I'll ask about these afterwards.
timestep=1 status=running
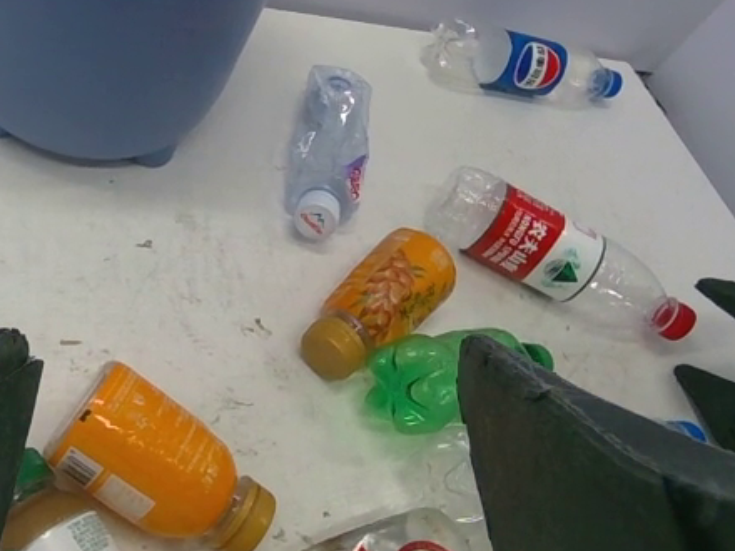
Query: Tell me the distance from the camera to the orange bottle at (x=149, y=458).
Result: roughly 34.3 cm
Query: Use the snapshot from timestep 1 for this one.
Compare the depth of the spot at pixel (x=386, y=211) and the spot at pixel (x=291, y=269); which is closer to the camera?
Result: the spot at pixel (x=291, y=269)
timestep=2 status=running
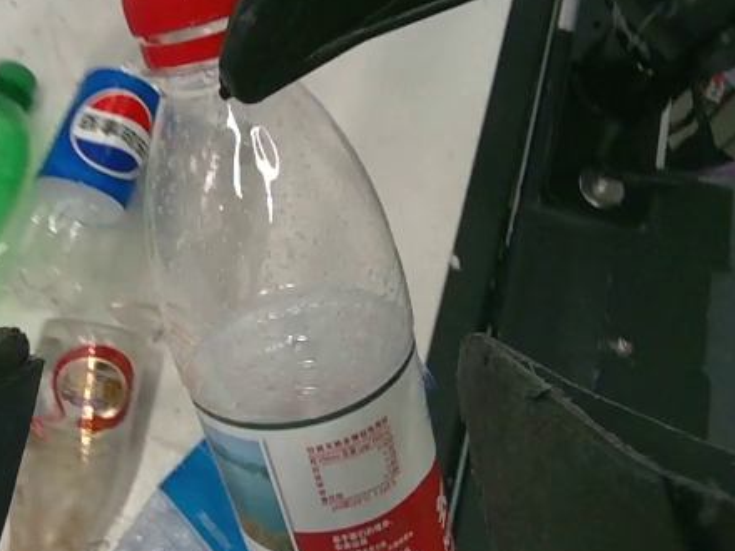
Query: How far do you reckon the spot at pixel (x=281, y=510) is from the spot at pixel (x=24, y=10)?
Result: roughly 43.7 cm
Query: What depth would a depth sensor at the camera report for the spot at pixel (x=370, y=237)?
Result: roughly 17.1 cm
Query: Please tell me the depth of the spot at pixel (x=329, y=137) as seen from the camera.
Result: roughly 16.4 cm
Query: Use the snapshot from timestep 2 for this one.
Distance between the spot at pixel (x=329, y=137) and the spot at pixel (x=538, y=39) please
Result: roughly 42.0 cm
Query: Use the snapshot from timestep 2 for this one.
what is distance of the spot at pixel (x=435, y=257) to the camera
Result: roughly 46.5 cm
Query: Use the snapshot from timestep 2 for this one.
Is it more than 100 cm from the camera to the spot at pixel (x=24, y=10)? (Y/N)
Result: N
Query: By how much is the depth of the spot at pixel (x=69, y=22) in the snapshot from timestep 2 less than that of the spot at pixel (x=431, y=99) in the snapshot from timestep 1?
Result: 24.4 cm
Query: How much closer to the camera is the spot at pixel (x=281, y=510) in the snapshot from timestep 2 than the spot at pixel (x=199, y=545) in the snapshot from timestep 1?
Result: 20.5 cm
